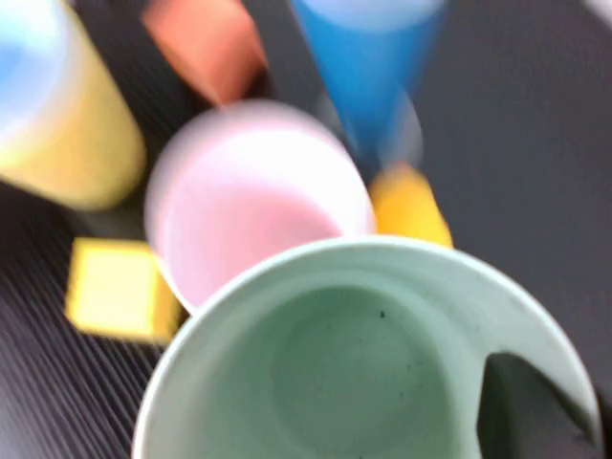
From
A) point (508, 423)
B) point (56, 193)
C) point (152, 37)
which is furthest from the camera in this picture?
point (152, 37)

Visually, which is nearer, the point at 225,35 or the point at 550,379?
the point at 550,379

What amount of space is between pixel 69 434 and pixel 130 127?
16.5 cm

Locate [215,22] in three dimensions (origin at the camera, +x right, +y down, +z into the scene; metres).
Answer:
(-0.044, -0.113, 0.307)

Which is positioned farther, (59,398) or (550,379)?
(59,398)

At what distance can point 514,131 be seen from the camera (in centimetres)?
32.6

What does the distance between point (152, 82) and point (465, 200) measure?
20.1cm

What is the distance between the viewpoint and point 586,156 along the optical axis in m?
0.316

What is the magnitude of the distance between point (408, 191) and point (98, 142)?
162 mm

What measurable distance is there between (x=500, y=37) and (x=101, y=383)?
0.298m

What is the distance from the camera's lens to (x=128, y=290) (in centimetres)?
26.7

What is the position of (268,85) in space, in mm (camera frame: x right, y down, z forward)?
(-18, -91, 350)

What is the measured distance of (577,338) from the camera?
0.969 feet

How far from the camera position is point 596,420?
0.285 feet

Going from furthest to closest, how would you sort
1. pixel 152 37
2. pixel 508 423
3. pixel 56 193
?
pixel 152 37 → pixel 56 193 → pixel 508 423

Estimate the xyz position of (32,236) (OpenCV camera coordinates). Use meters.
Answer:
(-0.153, 0.000, 0.334)

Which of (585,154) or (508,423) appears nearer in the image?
(508,423)

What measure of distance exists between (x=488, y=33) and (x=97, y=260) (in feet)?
0.840

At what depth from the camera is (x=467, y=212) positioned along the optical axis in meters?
0.319

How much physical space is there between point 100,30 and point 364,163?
0.628 feet

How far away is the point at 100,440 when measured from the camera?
0.297 m

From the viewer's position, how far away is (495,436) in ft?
0.271

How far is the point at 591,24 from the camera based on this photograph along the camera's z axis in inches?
13.13
